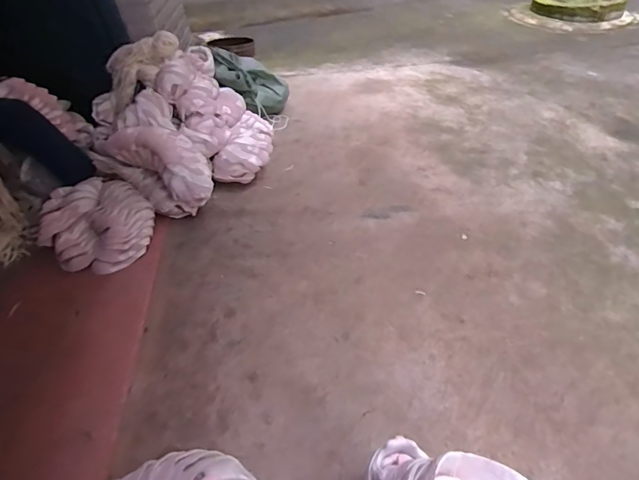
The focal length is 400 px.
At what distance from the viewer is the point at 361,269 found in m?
1.372

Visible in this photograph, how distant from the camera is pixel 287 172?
1.896 meters

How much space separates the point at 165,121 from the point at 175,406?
3.682ft

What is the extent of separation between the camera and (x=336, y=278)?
135.1 centimetres

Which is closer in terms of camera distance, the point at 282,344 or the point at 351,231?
the point at 282,344

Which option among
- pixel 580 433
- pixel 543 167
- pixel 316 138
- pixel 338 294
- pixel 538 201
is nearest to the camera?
pixel 580 433

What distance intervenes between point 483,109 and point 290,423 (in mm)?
2184

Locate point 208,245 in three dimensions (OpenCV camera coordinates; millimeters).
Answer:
(-408, 21, 1536)

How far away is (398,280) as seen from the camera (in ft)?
4.309

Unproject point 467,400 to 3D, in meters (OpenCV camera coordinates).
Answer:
(0.373, 0.402, 0.982)

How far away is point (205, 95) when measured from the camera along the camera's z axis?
1761 mm

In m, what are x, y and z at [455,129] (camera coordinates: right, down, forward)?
(0.738, -0.598, 2.125)

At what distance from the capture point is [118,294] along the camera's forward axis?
1390mm

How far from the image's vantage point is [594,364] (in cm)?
101.7

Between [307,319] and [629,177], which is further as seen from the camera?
[629,177]

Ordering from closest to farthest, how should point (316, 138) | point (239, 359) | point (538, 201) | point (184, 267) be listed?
point (239, 359) → point (184, 267) → point (538, 201) → point (316, 138)

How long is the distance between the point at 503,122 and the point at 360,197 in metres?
1.146

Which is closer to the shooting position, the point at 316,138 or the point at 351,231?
the point at 351,231

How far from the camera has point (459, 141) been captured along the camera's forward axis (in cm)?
202.1

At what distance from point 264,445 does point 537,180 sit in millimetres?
1546

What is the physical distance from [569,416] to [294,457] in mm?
664

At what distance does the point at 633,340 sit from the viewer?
1.081 meters

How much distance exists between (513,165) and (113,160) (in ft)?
5.673
